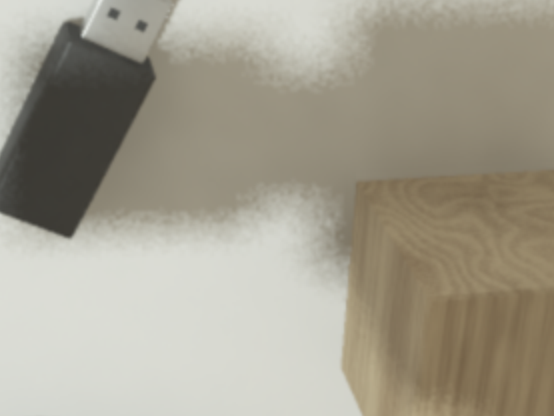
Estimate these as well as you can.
From the lens, the block near (x=495, y=327) is about 210 millimetres away.
Measured from the camera, the plug near (x=79, y=109) is 212 millimetres away.
The vector from the spot at pixel (x=89, y=189) to the plug near (x=79, y=109) has a length of 16 millimetres.
